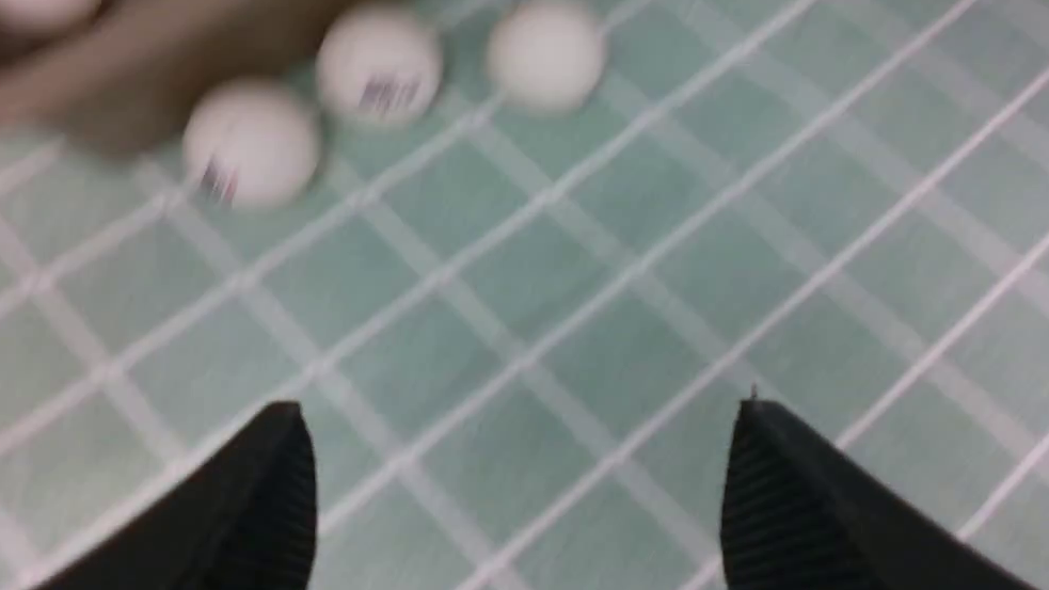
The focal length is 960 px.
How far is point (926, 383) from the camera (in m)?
0.272
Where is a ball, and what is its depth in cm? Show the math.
Position in the image: (379, 64)
Opposite edges: (320, 53), (442, 76)
Apparent span = √((442 - 320)² + (76 - 53)²) = 124 px
True span ≈ 3.9 cm
Distance = focal length × true span / apparent span = 960 × 3.9 / 124 = 30.2 cm
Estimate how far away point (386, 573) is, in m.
0.255
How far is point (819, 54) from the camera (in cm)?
31.1
